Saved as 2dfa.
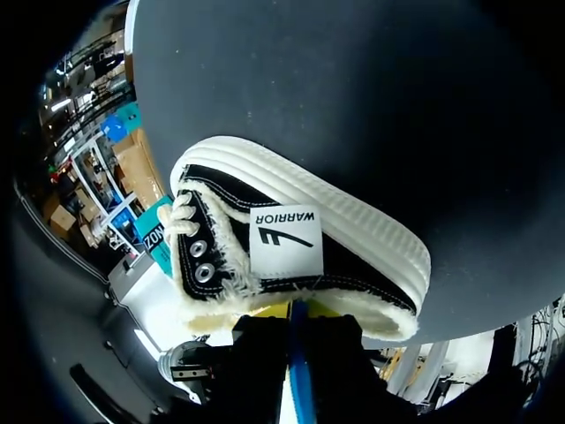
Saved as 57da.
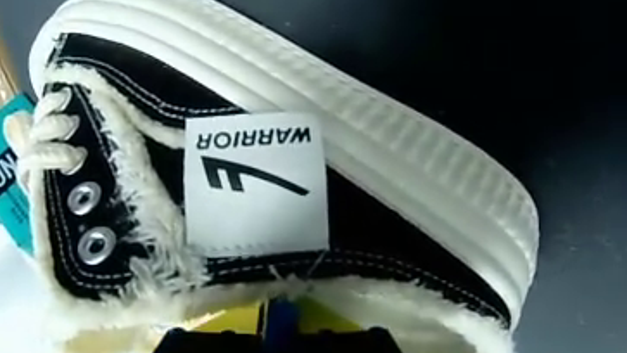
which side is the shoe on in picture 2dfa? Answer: right
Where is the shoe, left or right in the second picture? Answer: right
